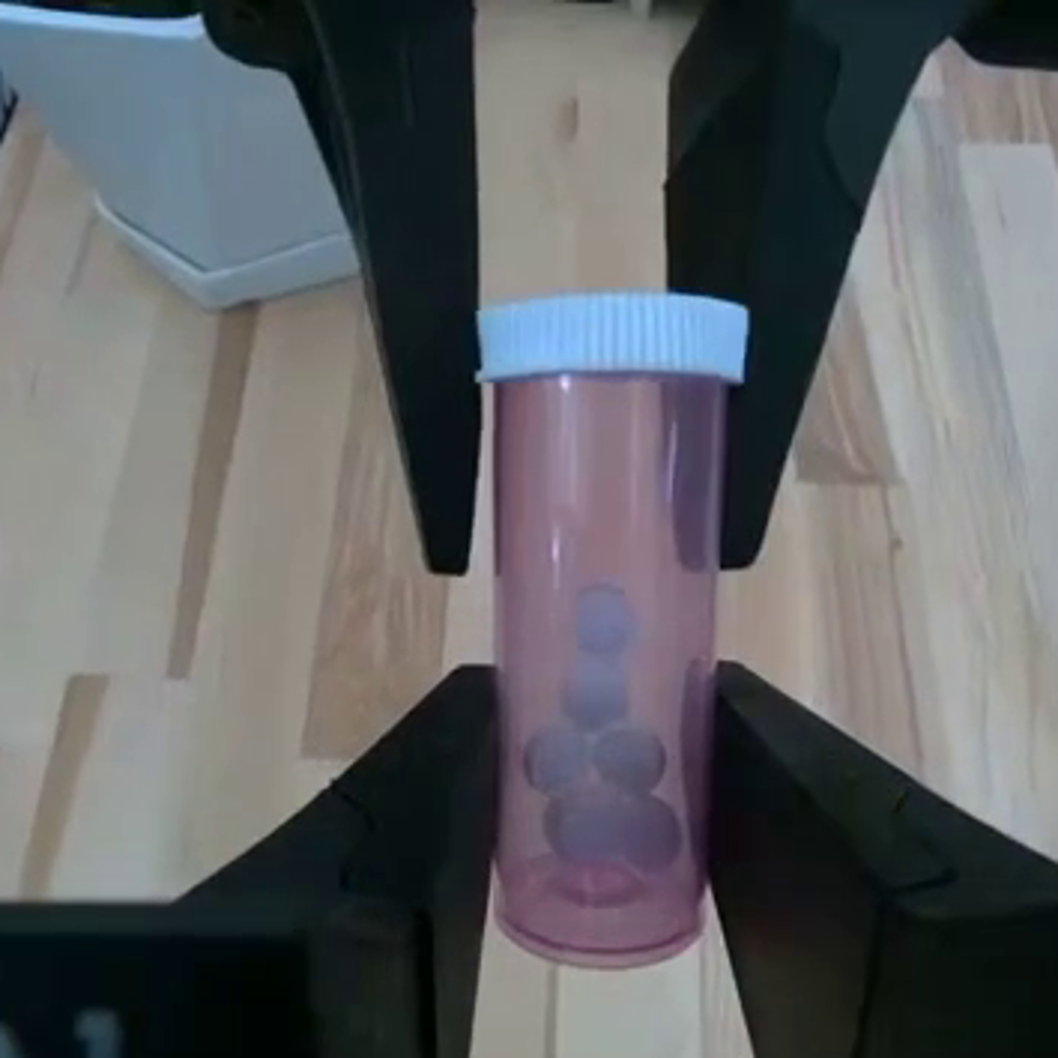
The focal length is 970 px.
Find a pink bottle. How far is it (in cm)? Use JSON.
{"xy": [611, 369], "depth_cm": 8.5}
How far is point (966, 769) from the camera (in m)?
0.325
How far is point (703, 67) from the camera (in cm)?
12.2
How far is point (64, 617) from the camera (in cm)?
35.7
